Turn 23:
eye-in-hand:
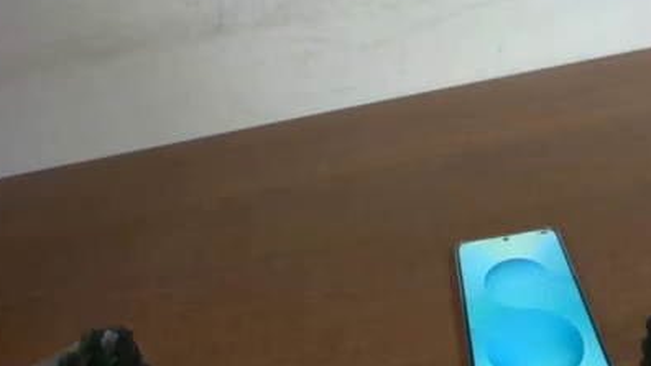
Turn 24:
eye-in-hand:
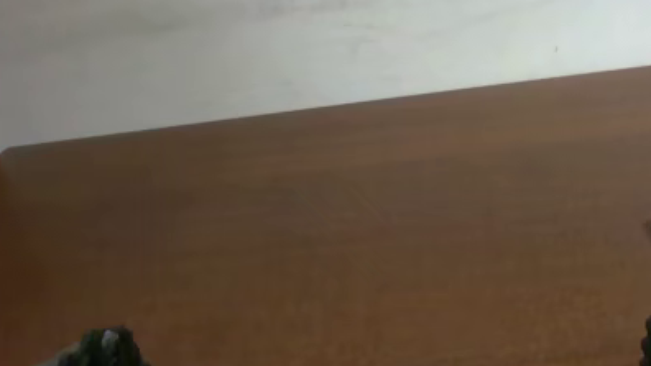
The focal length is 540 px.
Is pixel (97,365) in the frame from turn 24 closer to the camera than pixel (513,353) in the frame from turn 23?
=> yes
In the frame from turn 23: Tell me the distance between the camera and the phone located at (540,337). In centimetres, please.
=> 28.1
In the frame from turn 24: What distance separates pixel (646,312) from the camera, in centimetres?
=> 28.5
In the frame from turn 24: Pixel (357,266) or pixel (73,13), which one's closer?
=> pixel (357,266)
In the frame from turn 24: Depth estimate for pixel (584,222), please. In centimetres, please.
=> 36.1
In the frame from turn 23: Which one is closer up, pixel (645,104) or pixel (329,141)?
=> pixel (645,104)
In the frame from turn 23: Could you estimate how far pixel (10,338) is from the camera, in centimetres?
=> 42.5
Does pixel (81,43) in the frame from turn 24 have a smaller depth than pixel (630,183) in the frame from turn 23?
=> no
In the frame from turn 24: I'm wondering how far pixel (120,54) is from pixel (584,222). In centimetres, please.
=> 53.2
